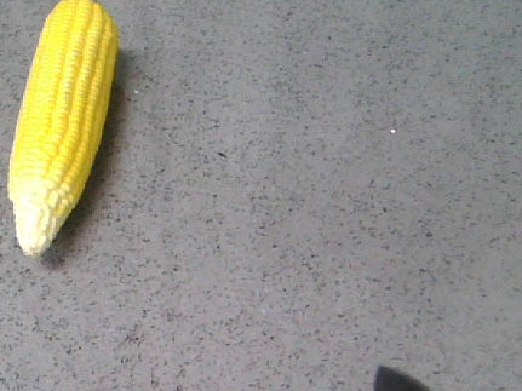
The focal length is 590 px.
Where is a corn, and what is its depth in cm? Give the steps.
Location: (64, 108)
Endpoints: (18, 117), (99, 137)
Apparent span = sqrt((99 - 18)^2 + (137 - 117)^2) = 83 px
True span ≈ 4.5 cm
Distance = focal length * true span / apparent span = 590 * 4.5 / 83 = 32.0 cm
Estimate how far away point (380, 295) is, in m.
0.302
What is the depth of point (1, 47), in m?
0.429
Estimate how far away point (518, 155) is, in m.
0.351
